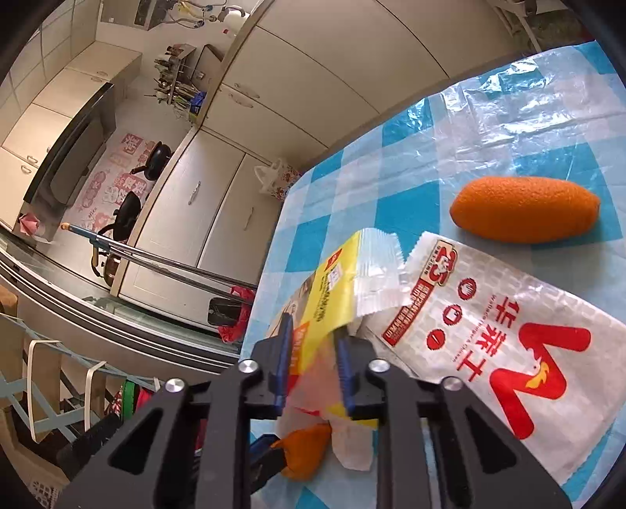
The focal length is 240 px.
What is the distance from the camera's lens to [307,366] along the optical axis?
4.04 inches

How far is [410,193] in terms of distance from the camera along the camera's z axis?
159 millimetres

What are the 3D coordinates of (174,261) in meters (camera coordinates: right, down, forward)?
(-0.420, -0.003, 0.647)

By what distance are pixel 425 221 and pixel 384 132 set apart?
0.123m

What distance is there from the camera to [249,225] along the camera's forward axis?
1302 millimetres

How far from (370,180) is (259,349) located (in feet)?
0.555

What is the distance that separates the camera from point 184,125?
1.510 m

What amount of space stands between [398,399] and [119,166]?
2002 millimetres

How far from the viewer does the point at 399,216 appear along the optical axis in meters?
0.161

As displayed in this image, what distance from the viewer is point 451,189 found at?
0.429ft

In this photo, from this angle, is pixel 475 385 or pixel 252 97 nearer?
pixel 475 385

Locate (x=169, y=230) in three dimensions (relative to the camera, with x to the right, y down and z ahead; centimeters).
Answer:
(-70.2, -16.0, 102.7)

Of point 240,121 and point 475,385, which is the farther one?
point 240,121

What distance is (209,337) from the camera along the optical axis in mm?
982

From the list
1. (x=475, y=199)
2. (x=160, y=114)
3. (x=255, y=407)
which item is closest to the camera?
(x=255, y=407)

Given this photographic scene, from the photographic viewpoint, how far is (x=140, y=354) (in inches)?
18.62

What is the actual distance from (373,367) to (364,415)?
0.059ft
